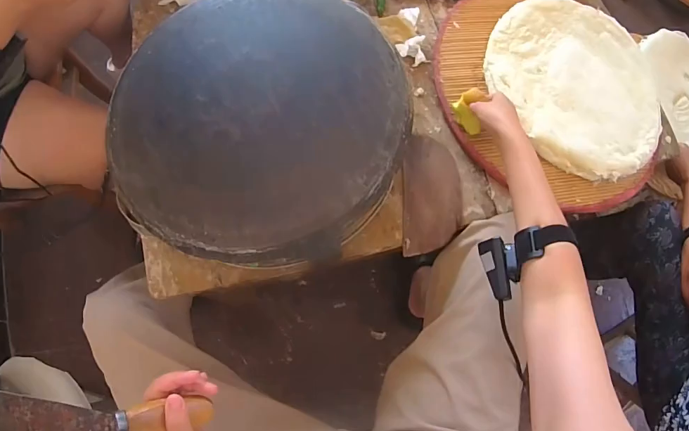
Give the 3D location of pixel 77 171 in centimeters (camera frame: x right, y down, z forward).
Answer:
(-45.9, -6.5, 64.3)

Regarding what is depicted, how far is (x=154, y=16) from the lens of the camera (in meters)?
0.682

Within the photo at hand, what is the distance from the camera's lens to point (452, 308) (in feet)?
1.747

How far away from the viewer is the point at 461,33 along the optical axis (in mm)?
653

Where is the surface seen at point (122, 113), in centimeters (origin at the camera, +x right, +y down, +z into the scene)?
(-27.0, -12.0, 47.0)

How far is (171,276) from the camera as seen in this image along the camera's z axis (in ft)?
1.835

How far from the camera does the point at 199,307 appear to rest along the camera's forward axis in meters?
0.971

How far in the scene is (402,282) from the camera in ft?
3.253

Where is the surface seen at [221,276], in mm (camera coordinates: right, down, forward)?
(-162, 84, 562)

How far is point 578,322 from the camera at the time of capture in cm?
32.3

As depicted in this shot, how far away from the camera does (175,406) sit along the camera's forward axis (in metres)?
0.298

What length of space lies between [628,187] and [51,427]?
770 millimetres

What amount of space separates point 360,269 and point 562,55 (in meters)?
0.626

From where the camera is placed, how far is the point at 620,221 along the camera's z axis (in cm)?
64.3

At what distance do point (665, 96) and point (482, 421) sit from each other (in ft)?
2.491
